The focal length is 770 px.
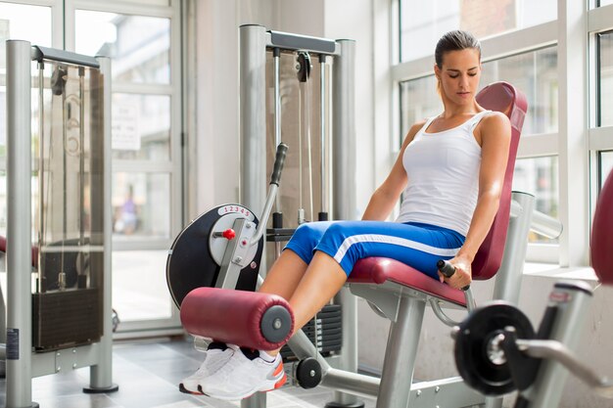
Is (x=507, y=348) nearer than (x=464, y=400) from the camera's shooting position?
Yes

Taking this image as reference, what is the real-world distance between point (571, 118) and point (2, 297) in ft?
8.94

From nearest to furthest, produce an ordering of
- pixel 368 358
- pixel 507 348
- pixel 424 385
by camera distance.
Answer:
pixel 507 348 → pixel 424 385 → pixel 368 358

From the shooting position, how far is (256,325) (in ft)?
6.16

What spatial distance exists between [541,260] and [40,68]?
7.73 feet

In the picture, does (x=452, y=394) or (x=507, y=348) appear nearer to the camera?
(x=507, y=348)

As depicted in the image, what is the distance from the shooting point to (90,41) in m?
4.88

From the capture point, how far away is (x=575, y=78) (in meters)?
3.11

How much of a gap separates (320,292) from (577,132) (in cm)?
160

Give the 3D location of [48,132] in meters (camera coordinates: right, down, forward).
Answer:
(-1.14, -0.32, 3.40)

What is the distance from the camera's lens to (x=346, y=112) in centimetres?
321

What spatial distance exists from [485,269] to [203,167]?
2.91m

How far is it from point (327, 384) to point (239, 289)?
0.43 metres

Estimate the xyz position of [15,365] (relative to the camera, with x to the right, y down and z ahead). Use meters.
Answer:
(-1.17, 0.65, 3.10)

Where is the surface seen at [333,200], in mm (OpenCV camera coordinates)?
(112, -16, 3215)

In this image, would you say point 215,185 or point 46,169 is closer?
point 46,169

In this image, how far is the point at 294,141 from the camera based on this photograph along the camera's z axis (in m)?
3.16

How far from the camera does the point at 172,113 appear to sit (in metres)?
5.09

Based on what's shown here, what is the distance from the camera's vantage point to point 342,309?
10.4 ft

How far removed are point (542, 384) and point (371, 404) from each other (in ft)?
6.58

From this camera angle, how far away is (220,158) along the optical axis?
480cm

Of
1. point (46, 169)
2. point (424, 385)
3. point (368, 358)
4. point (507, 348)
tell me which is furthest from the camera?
point (368, 358)

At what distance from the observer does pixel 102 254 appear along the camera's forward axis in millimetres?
3537
